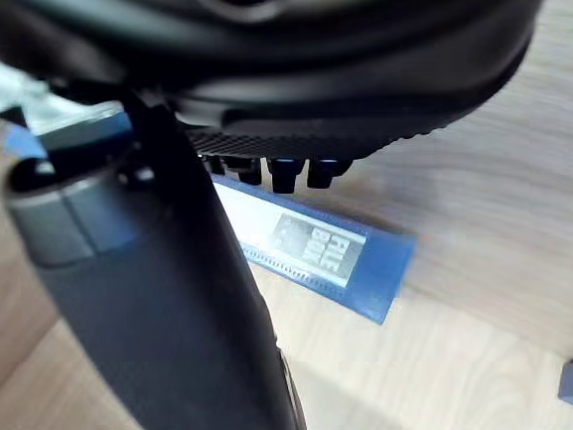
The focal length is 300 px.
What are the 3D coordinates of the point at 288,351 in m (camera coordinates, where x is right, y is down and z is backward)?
(0.002, 0.135, -0.294)

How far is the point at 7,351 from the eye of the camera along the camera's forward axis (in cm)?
38.0

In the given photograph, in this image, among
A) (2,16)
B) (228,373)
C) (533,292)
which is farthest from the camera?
(533,292)

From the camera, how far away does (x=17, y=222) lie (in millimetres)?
48

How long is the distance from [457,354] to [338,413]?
120mm

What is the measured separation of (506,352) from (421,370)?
7.5cm

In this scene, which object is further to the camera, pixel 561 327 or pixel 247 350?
pixel 561 327

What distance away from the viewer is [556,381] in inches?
9.77

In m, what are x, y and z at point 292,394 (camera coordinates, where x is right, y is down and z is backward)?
(0.002, 0.053, -0.087)

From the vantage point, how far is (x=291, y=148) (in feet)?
0.258

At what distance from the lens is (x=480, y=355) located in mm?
265

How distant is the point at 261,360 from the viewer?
0.235 ft

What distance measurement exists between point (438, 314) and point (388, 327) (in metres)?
0.047

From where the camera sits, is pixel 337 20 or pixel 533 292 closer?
pixel 337 20

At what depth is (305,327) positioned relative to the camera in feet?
0.980

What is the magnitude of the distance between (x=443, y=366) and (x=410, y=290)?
70 millimetres

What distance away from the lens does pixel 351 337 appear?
28.9cm
